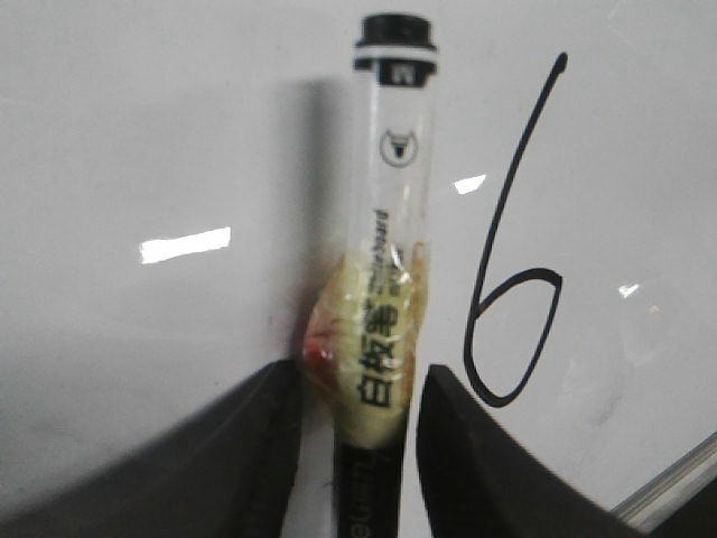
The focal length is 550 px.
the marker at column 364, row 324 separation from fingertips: 2.3 cm.
